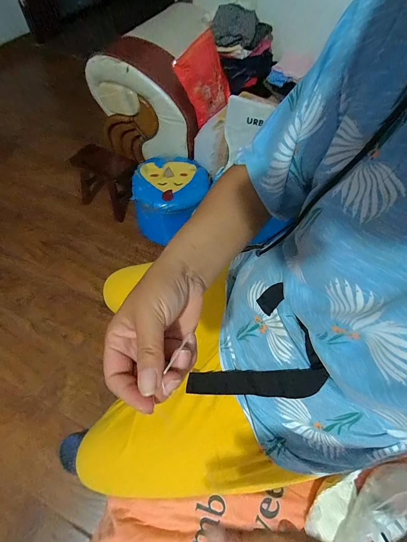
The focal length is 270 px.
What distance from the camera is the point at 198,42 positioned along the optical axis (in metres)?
0.973

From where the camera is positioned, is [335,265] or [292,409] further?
[292,409]

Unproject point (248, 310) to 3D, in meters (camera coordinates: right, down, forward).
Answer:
(0.065, 0.056, 0.390)

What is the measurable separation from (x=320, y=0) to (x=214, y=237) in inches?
58.70

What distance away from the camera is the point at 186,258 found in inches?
10.28

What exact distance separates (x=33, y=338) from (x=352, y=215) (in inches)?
45.03

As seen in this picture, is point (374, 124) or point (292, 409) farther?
point (292, 409)

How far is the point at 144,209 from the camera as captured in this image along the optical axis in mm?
1038

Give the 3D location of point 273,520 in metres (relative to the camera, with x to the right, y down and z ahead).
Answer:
(0.108, 0.383, 0.420)

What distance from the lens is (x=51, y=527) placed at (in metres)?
0.773

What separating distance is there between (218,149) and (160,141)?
0.250m

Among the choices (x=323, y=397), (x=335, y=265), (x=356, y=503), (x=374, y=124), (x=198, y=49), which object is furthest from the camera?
(x=198, y=49)

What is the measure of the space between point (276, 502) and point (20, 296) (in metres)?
1.129

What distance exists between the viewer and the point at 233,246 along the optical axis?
30.2cm

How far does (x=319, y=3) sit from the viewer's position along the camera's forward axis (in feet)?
3.815

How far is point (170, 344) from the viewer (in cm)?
25.1

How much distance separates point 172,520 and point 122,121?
134.4 centimetres

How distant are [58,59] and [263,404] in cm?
134.0

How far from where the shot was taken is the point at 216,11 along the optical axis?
3.693ft

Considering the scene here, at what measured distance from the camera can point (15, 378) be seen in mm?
949

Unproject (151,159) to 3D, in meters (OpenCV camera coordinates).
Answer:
(-0.220, -0.474, 1.167)

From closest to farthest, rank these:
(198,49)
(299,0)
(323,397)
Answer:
(323,397), (198,49), (299,0)

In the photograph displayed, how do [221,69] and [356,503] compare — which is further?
[221,69]
